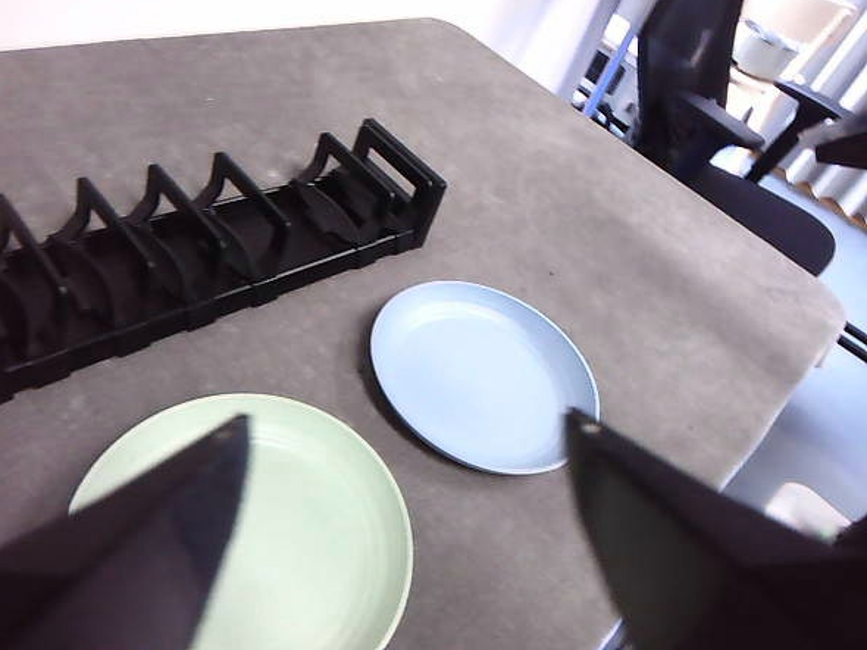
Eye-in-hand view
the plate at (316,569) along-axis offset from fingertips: 21.0 cm.
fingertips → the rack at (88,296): 41.9 cm.
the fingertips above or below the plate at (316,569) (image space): Above.
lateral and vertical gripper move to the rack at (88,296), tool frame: 22.9 cm to the left, then 9.6 cm down.
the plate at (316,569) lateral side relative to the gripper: Left.
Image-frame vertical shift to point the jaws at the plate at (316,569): Down.
